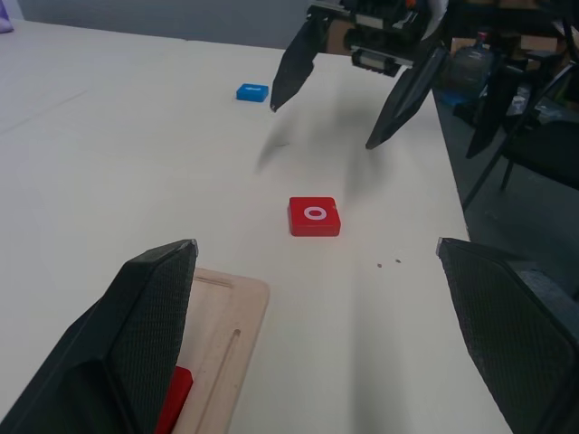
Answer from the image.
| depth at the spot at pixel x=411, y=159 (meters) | 0.305 |
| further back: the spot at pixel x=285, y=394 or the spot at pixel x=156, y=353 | spot at pixel x=285, y=394 |
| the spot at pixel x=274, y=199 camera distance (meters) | 0.254 |
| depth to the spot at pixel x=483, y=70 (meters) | 0.270 |
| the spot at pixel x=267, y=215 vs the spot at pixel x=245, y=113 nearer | spot at pixel x=267, y=215 |
